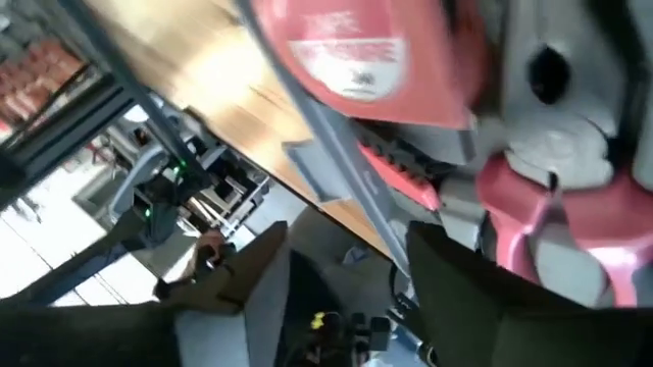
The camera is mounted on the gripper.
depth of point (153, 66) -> approximately 28.4 cm
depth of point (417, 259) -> approximately 10.0 cm
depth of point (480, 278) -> approximately 7.0 cm
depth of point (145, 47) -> approximately 26.0 cm
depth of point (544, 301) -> approximately 6.1 cm
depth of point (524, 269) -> approximately 13.0 cm
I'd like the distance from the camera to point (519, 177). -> approximately 10.2 cm
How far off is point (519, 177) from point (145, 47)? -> approximately 27.8 cm
